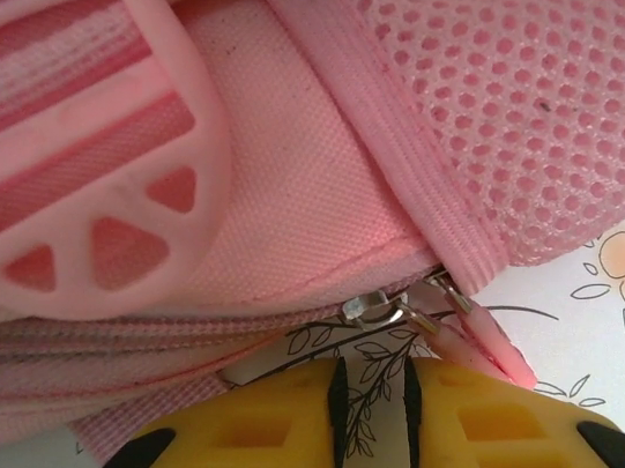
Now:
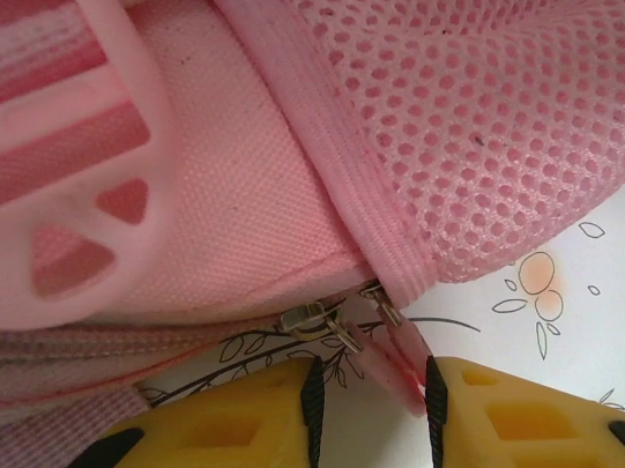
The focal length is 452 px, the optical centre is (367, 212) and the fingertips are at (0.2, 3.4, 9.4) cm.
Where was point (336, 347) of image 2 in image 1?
[404, 339]
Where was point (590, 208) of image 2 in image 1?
out of view
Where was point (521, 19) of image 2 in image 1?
out of view
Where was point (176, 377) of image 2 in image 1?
[246, 369]
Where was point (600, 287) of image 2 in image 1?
out of view
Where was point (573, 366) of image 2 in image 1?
out of view
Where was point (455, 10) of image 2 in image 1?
out of view
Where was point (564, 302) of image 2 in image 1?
out of view
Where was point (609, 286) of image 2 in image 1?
out of view
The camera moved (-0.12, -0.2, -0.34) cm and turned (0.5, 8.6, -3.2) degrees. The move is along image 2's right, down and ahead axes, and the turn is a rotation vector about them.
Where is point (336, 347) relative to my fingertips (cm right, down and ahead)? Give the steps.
In image 1: (404, 339)
Lens distortion: small
Without the rotation = (404, 339) rotated by (-0.5, -8.6, 3.2) degrees = (329, 343)
Disparity in x = 329 - 336 = -7 px, too small to triangulate
Depth ~ 10.2 cm
Right of the camera = (x - centre x) * depth / focal length = (336 - 367) * 10.2 / 452 = -0.7 cm
Down from the camera = (y - centre y) * depth / focal length = (347 - 212) * 10.2 / 452 = 3.0 cm
From the fingertips = (right, down, depth) - fingertips = (-0.7, 3.0, 10.2) - (0.2, 3.4, 9.4) = (-0.9, -0.4, 0.8) cm
Between the fingers? maybe
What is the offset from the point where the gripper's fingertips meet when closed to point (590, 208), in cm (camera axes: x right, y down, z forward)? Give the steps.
In image 1: out of view, so can't triangulate
Depth ~ 7.9 cm
Right of the camera = (x - centre x) * depth / focal length = (590 - 367) * 7.9 / 452 = 3.9 cm
Down from the camera = (y - centre y) * depth / focal length = (208 - 212) * 7.9 / 452 = -0.1 cm
From the fingertips = (right, down, depth) - fingertips = (3.9, -0.1, 7.9) - (0.2, 3.4, 9.4) = (3.7, -3.5, -1.5) cm
Between the fingers? no
